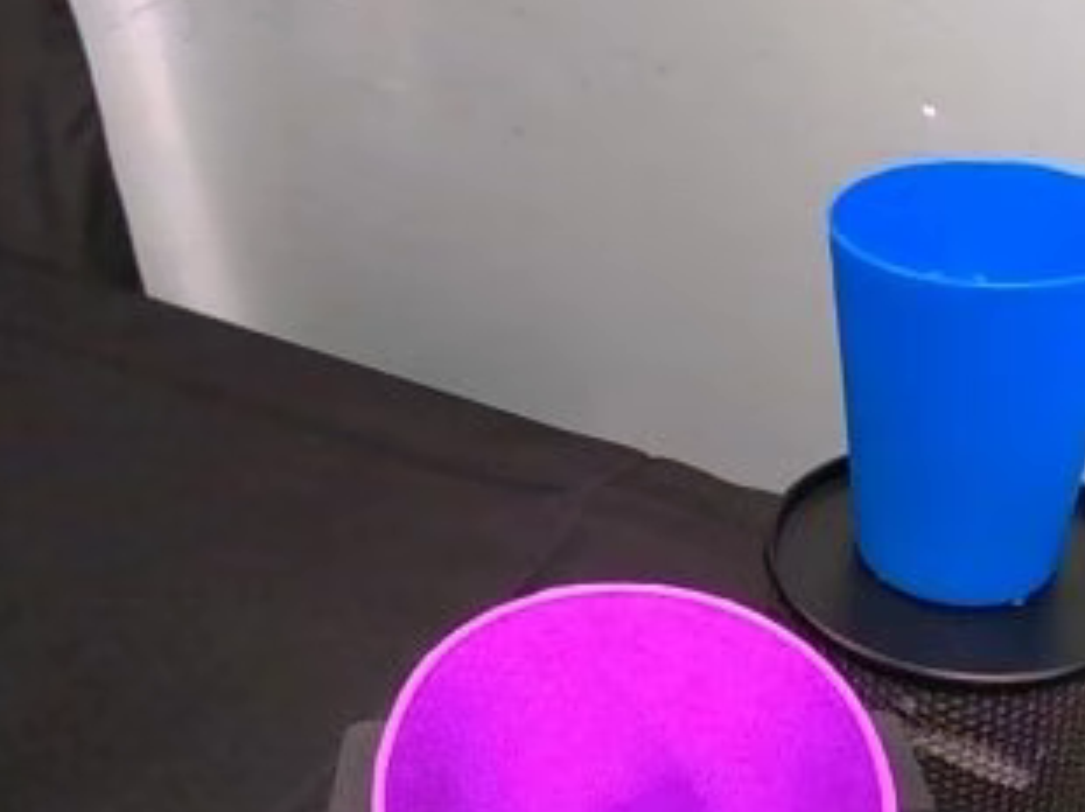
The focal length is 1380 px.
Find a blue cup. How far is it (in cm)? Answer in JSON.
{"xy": [964, 449], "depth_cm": 26.9}
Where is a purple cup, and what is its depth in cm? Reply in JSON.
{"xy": [631, 799], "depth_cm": 16.7}
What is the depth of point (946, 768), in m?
0.285
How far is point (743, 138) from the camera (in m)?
0.769
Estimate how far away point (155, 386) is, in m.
0.583
